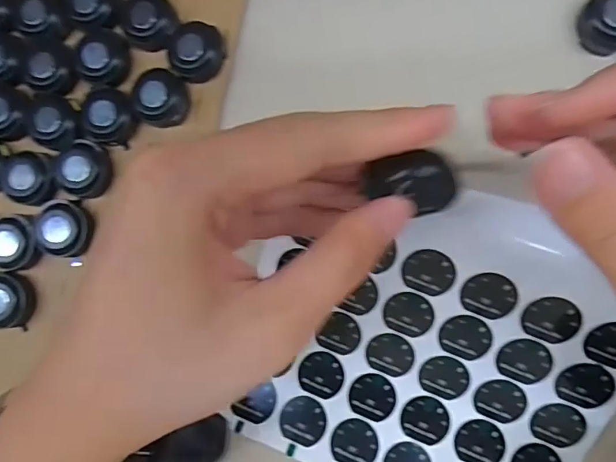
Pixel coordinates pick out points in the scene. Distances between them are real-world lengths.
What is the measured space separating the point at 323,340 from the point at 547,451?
0.121m

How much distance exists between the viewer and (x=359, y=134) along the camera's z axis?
0.431 feet

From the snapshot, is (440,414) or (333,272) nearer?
(333,272)

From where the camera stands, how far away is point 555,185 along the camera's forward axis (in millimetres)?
128

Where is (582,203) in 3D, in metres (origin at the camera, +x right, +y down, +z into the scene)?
(0.074, -0.007, 0.125)

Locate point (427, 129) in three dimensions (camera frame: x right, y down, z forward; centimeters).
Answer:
(3.6, -3.0, 14.0)

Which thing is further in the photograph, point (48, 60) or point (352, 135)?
point (48, 60)

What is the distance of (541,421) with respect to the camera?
22.4 centimetres

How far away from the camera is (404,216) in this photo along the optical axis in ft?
0.495

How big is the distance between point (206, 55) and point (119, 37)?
55 millimetres

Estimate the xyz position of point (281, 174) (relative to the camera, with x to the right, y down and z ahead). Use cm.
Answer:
(-0.7, -1.5, 12.6)

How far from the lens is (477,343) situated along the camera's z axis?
220mm

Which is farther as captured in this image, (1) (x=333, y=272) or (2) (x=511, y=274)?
(2) (x=511, y=274)

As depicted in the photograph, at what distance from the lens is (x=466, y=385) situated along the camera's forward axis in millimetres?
229

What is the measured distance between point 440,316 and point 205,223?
141mm

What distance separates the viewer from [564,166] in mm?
126

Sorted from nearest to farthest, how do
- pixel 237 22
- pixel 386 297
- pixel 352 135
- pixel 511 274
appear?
pixel 352 135 → pixel 511 274 → pixel 386 297 → pixel 237 22

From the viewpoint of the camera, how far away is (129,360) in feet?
0.434

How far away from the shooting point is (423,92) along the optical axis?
0.271 m

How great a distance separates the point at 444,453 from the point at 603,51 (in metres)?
0.213

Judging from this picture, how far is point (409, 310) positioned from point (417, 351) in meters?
0.022

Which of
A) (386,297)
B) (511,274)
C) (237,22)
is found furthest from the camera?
(237,22)

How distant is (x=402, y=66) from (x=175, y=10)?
131 millimetres
